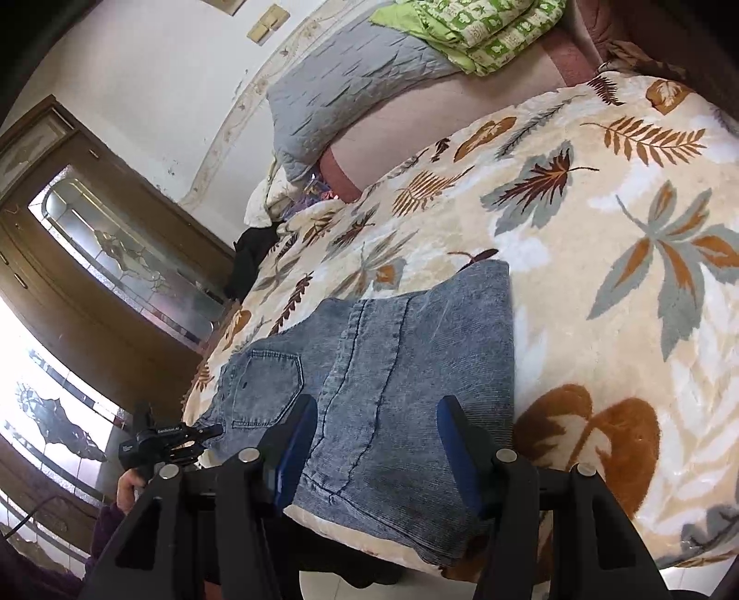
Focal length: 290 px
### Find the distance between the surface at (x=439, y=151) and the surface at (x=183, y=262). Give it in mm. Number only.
1292

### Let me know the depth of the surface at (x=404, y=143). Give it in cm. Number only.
59.0

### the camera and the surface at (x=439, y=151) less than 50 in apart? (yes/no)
Yes

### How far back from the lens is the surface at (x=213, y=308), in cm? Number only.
127.1

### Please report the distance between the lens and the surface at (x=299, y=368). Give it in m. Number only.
0.332

